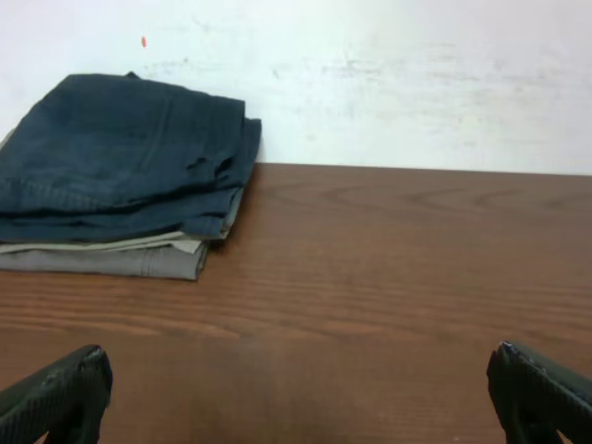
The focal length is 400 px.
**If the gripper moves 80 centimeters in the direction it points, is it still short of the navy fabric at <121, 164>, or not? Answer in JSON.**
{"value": false}

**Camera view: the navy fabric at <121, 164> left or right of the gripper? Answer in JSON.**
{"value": "left"}

